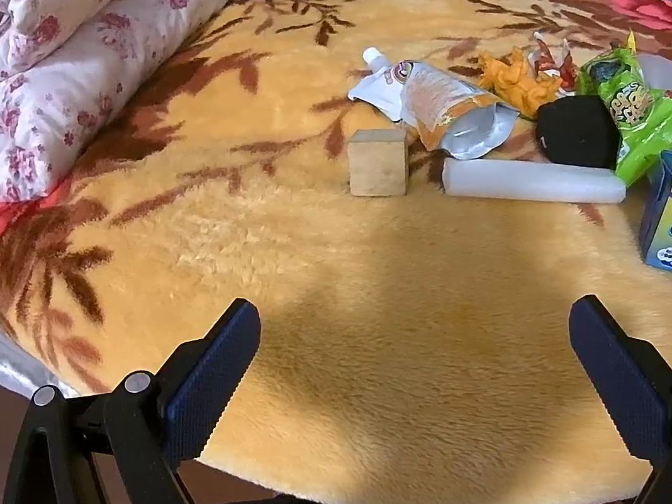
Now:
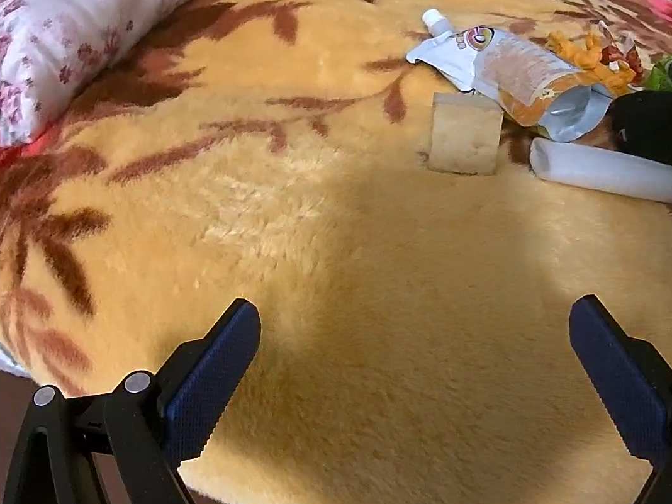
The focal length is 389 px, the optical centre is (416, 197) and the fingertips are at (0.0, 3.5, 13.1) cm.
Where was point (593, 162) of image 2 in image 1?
[495, 175]
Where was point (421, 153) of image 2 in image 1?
[347, 183]
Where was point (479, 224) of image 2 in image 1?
[384, 240]
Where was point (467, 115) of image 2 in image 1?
[374, 149]
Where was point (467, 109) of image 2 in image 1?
[374, 144]
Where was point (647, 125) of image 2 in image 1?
[560, 132]
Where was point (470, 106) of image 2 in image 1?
[377, 140]
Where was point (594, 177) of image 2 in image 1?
[496, 188]
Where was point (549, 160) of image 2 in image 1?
[450, 178]
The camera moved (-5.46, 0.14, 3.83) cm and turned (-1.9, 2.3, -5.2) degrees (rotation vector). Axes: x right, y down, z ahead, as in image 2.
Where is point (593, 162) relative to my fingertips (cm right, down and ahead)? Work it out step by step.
In image 1: (495, 175)
Lens distortion: too large to triangulate
Estimated depth ≈ 19.1 cm
Right of the camera ≈ 9.4 cm
Down from the camera ≈ -1.9 cm
From the fingertips = (right, down, depth) - fingertips = (9.4, -1.9, 19.1) - (0.0, 3.5, 13.1) = (9.4, -5.4, 6.0) cm
Would closing now pinch that exact spot? no
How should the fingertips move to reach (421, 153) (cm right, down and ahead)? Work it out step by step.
In image 1: (347, 183)
Lens distortion: small
With the camera's turn undone = (347, 183) rotated by (1.9, -2.3, 5.2) degrees = (333, 163)
Shift in x = 333 - 421 = -88 px
Pixels from centre = 333 - 416 = -83 px
Depth = (focal length · move right - pixels from centre · move ahead) / shift = (389 · (-5.46) - (-83) · 3.83) / (-88) = (-2123.94 - (-317.89)) / (-88) = -1806.05 / (-88) = 20.5 cm
Right of the camera = (x - centre x) · depth / focal length = (421 - 416) · 20.5 / 389 = 0.3 cm
Down from the camera = (y - centre y) · depth / focal length = (153 - 197) · 20.5 / 389 = -2.3 cm
From the fingertips = (right, down, depth) - fingertips = (0.3, -2.3, 20.5) - (0.0, 3.5, 13.1) = (0.3, -5.8, 7.4) cm
Would closing now pinch that exact spot? no
